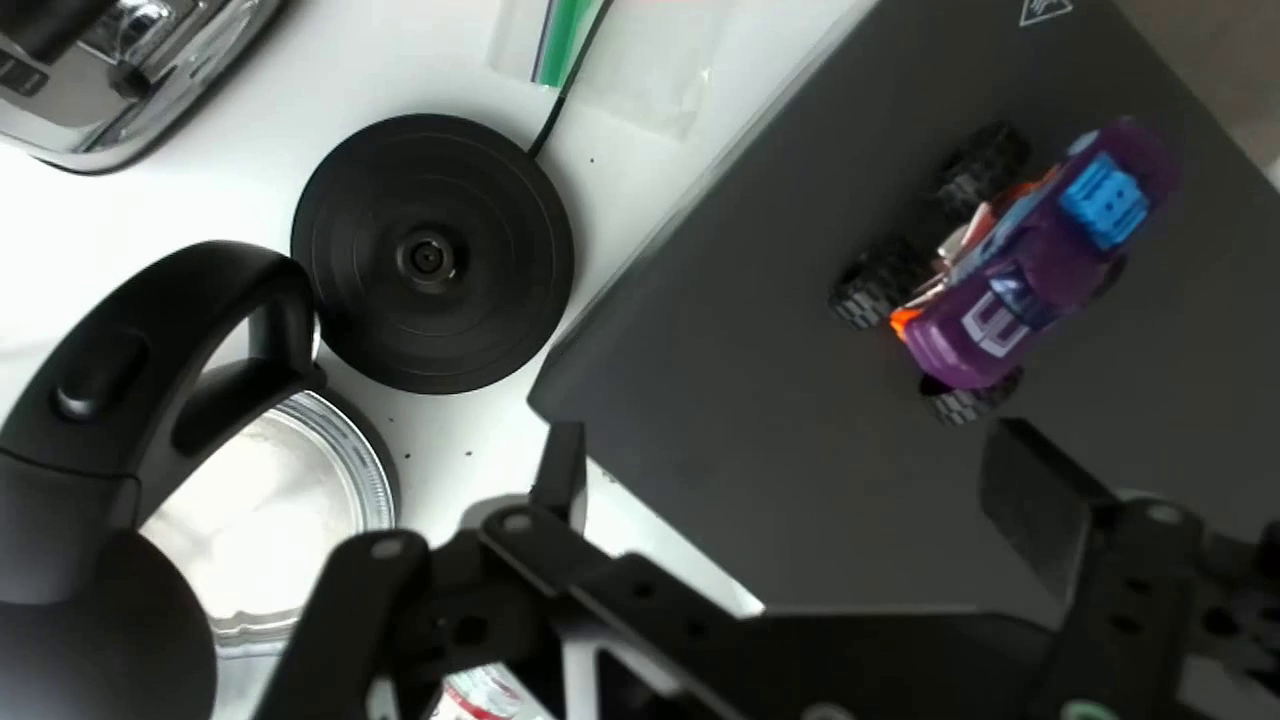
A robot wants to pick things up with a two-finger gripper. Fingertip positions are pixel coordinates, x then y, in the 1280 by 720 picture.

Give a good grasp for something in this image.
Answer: [[915, 188], [1075, 321]]

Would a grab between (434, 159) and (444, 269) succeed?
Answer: No

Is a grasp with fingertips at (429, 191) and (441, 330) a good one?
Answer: Yes

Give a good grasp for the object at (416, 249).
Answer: [[418, 308], [432, 213]]

